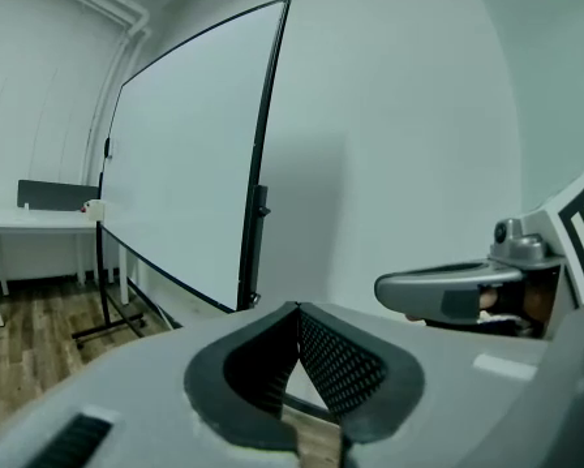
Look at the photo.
range to the surface at (207, 153):
473 mm.
more remote of the surface at (321, 168) and the surface at (198, 188):
The surface at (321, 168).
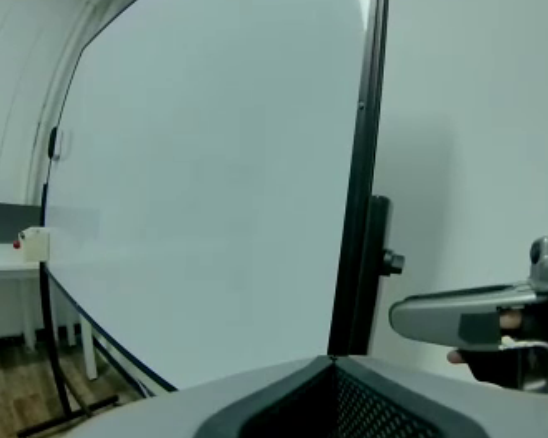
range to the surface at (399, 299):
550 mm.
more remote of the surface at (115, 219) and the surface at (344, 19):
The surface at (115, 219).
